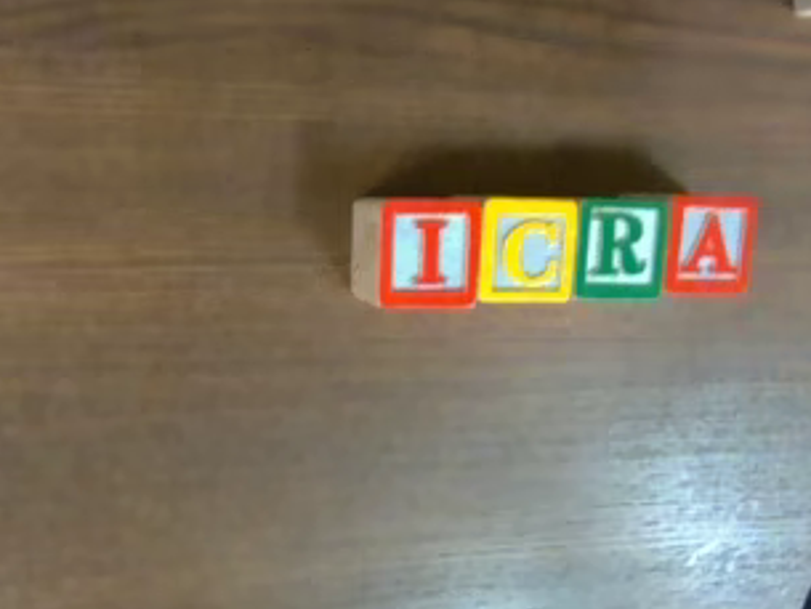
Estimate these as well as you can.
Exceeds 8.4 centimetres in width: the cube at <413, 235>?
No
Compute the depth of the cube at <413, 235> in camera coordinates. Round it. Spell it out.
Twenty-four centimetres
